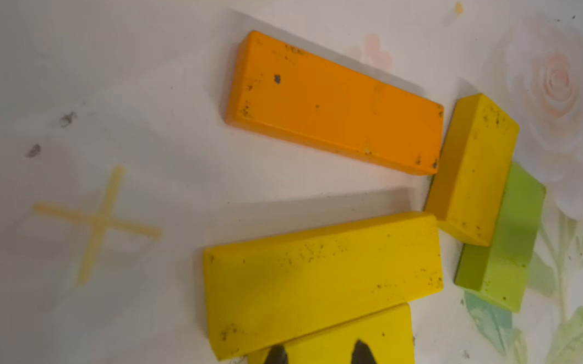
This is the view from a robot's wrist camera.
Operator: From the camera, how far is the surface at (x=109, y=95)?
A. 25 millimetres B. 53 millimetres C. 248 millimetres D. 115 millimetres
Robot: D.
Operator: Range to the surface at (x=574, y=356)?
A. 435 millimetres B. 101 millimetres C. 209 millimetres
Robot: C.
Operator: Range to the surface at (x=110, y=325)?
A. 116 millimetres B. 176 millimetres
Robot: A.
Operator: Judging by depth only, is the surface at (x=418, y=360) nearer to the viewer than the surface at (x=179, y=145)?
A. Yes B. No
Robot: B.
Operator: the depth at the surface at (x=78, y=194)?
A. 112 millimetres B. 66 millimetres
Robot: A.
